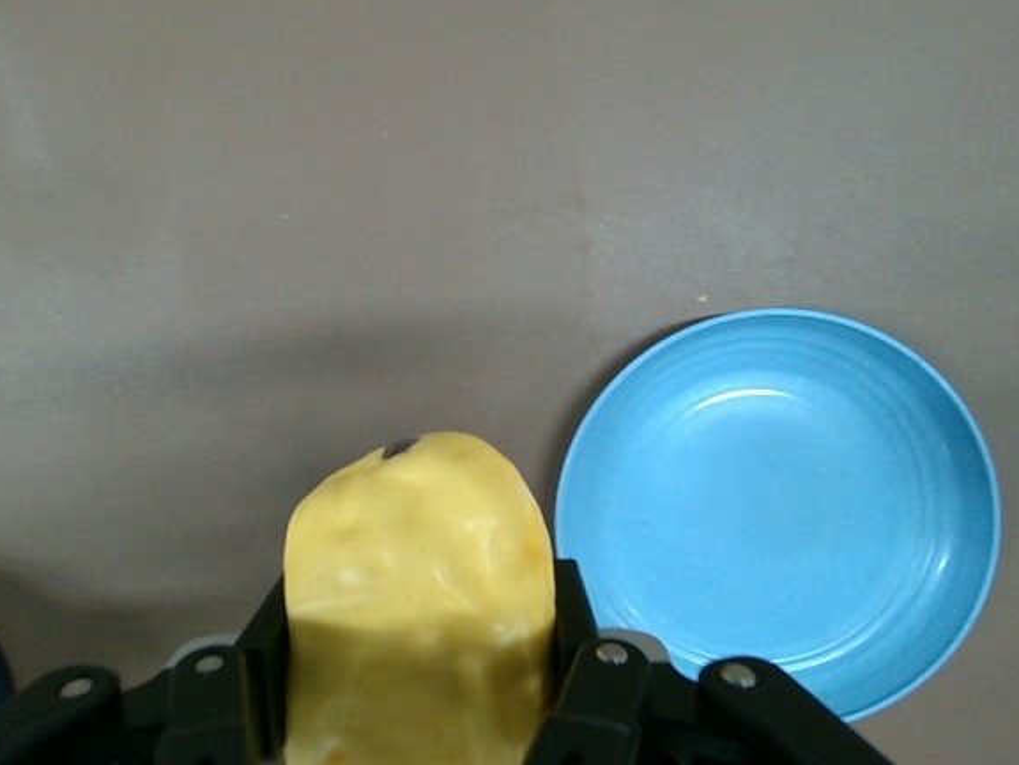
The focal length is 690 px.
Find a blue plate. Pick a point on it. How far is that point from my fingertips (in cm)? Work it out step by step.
Where the fingertips would meet: pixel (431, 592), depth ≈ 16.4 cm
Blue plate: pixel (781, 494), depth ≈ 32.6 cm
Ahead = object depth - fingertip depth = 32.6 - 16.4 = 16.2 cm
Right of the fingertips ≈ 15.6 cm
Down from the fingertips ≈ 1.3 cm
Straight-line distance = √(ahead² + right² + down²) = √(16.2² + 15.6² + 1.3²) = 22.5 cm
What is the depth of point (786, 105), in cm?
32.1
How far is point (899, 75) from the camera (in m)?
0.316
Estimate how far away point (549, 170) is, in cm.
33.1
